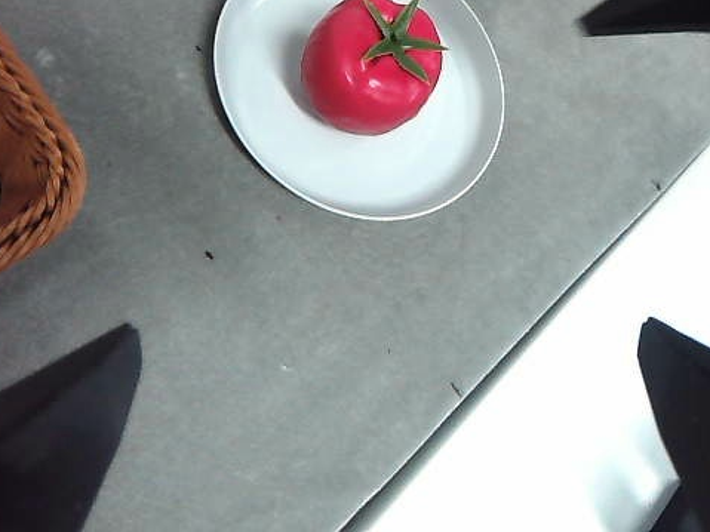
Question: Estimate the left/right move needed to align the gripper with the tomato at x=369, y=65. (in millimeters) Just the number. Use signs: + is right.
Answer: -13

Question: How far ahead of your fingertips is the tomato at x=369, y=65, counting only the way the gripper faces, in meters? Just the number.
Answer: 0.25

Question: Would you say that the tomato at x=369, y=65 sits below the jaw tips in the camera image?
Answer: no

